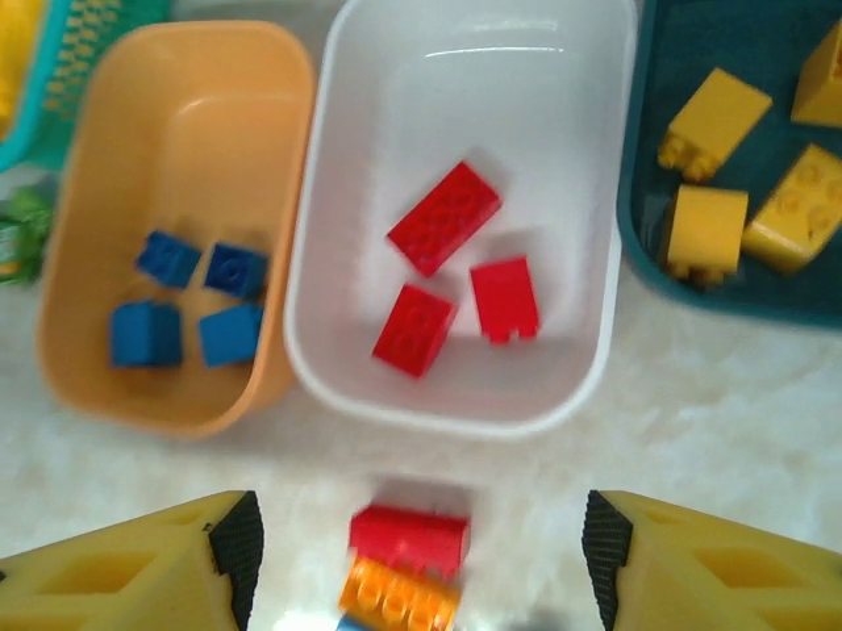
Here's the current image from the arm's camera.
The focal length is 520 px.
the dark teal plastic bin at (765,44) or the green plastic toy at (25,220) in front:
The dark teal plastic bin.
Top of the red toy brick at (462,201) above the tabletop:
0.027 m.
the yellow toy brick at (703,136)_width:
0.032 m.
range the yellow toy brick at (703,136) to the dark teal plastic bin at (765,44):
0.086 m.
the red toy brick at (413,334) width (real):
0.035 m.
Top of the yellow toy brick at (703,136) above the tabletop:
0.038 m.
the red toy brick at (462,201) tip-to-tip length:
0.061 m.
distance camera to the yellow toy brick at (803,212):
0.254 m.
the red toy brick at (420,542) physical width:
0.031 m.
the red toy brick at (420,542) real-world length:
0.065 m.
